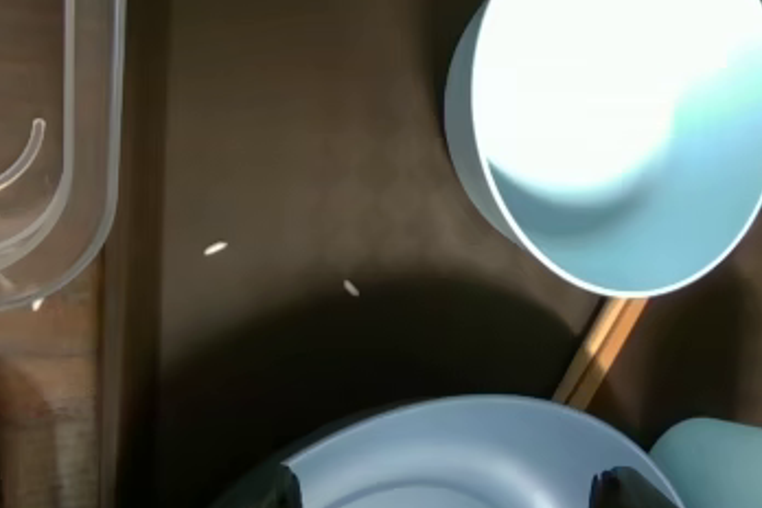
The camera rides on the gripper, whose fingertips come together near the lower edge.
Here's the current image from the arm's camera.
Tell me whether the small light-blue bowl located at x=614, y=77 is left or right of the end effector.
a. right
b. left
a
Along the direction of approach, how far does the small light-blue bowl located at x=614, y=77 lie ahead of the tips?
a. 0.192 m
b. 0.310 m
a
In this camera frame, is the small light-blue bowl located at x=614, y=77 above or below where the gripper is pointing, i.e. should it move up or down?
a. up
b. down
a
